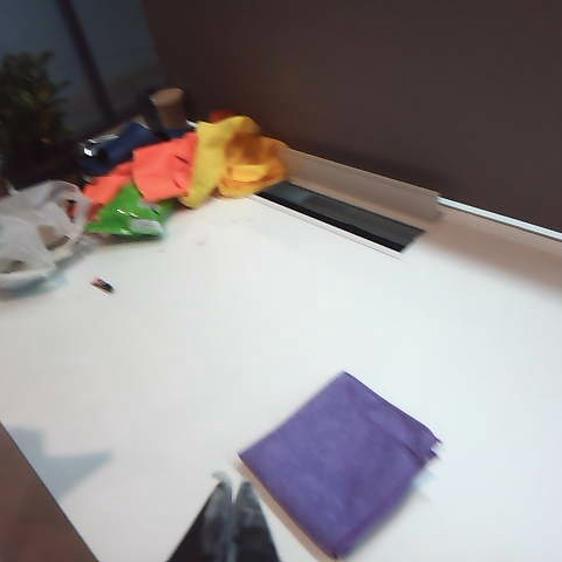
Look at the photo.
width (the cloth at [341, 463]): 163 mm.
